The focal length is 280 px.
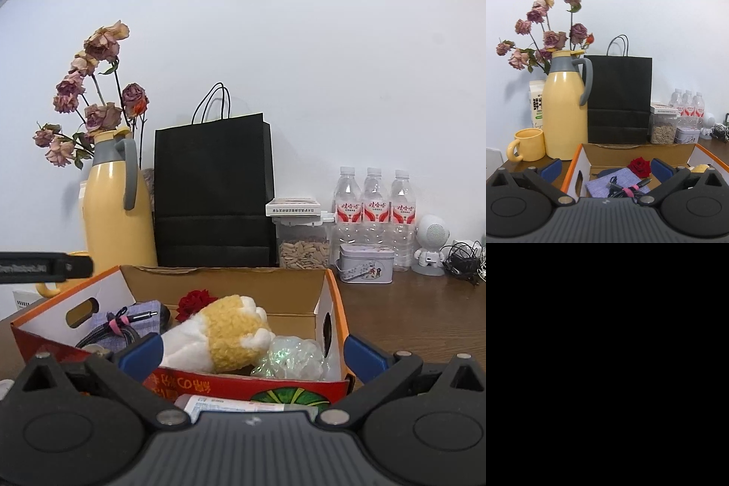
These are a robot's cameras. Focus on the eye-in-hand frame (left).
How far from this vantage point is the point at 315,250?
0.51 metres

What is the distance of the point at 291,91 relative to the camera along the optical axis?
0.58 m

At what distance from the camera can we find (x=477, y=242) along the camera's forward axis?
522 millimetres

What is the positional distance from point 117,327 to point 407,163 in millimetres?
644

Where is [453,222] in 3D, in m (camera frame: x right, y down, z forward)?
(0.508, -0.063, 0.536)

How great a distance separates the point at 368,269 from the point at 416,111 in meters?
0.41

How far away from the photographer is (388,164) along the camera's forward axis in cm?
55.6

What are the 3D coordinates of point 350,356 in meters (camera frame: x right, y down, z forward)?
(0.050, 0.052, 0.114)

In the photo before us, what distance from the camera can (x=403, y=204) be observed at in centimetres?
51.9

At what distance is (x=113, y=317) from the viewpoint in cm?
29.0

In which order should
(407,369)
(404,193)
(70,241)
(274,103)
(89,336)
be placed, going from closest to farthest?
(407,369), (89,336), (404,193), (274,103), (70,241)

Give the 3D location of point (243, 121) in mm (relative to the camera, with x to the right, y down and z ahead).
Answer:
(-1, -237, 506)

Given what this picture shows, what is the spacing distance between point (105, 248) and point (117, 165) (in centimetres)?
15.1

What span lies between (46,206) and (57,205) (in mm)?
73

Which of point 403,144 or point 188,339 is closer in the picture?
point 188,339

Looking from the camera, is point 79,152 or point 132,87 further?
point 79,152

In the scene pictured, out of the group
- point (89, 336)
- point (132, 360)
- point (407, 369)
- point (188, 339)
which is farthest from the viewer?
point (89, 336)

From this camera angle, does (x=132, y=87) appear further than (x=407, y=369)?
Yes

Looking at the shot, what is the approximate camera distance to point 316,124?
0.58 m

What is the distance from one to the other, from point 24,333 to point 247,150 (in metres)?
0.47

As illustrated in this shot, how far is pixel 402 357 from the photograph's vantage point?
3.05 inches

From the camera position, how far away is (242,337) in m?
0.20

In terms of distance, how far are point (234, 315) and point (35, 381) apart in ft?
0.53
